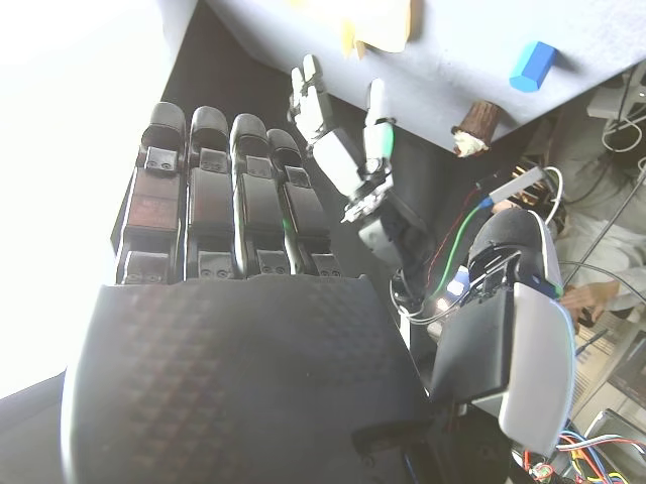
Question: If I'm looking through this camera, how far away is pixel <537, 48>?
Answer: 11.6 in

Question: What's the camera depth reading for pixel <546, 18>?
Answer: 10.3 in

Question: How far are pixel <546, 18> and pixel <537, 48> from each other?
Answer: 1.4 in

